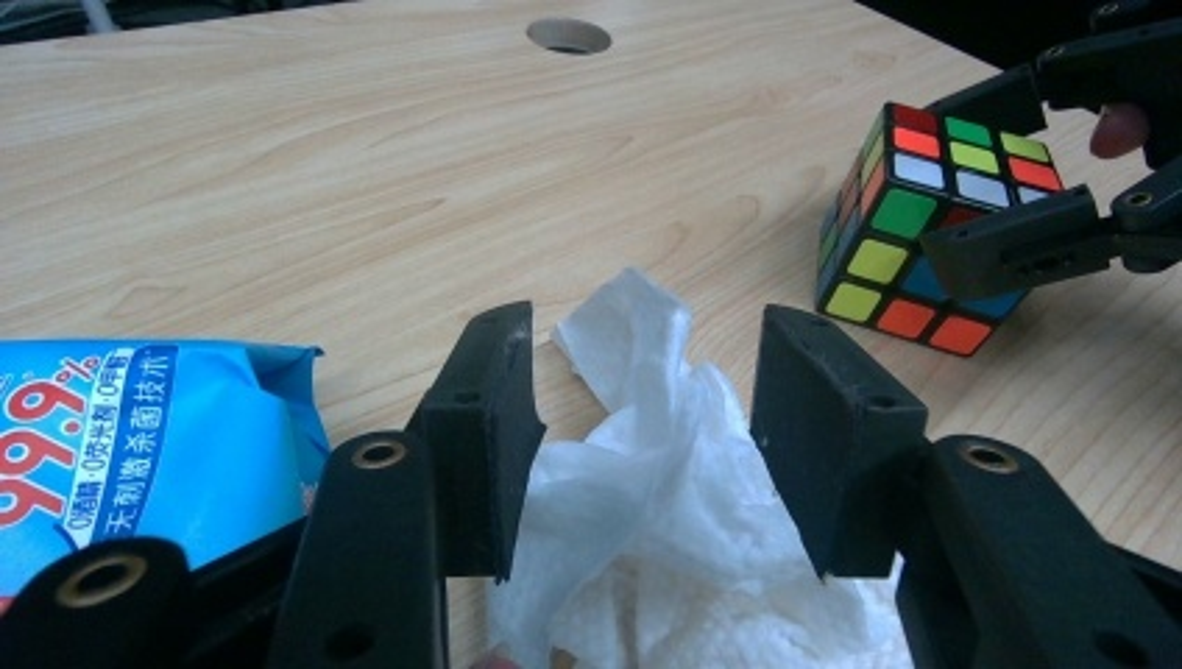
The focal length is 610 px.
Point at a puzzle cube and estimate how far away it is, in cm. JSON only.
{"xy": [946, 171], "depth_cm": 18.1}
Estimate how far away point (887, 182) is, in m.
0.18
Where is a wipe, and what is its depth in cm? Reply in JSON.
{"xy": [165, 441], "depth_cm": 9.2}
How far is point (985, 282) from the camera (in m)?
0.17
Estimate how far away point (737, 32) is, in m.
0.39
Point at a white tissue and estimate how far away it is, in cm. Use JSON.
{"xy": [614, 592], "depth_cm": 11.5}
